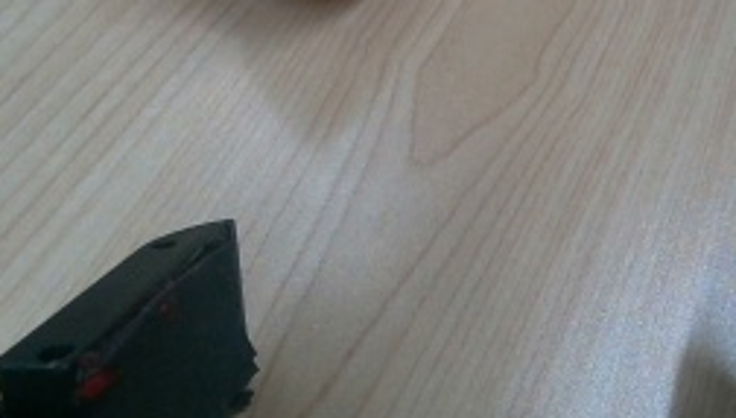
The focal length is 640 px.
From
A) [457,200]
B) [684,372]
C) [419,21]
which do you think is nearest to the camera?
[684,372]

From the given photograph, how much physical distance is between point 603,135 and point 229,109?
7.5 cm

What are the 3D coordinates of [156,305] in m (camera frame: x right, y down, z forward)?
(-0.023, 0.011, 0.072)

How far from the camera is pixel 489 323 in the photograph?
105 millimetres

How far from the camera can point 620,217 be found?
0.113m

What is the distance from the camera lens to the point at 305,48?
0.458ft

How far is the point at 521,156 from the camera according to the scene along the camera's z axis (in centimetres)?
12.2

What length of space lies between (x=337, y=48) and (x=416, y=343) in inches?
2.68

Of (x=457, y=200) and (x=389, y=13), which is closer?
(x=457, y=200)

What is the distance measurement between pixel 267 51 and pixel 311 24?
1.2 centimetres

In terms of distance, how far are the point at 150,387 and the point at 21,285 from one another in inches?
2.22

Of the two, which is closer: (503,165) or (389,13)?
(503,165)

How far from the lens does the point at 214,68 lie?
138mm

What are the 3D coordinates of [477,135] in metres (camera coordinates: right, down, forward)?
(0.022, -0.015, 0.125)

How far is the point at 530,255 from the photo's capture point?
110 millimetres

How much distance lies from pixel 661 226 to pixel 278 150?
74 millimetres

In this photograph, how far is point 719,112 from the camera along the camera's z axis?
0.409 ft

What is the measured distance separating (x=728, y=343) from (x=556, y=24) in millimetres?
78

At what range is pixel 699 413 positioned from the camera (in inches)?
3.69

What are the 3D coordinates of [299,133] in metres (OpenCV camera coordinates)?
(-0.013, -0.015, 0.128)

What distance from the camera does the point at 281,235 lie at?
116mm

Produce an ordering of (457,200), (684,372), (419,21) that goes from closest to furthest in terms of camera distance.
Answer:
(684,372) < (457,200) < (419,21)

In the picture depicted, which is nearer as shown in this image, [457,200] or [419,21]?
[457,200]
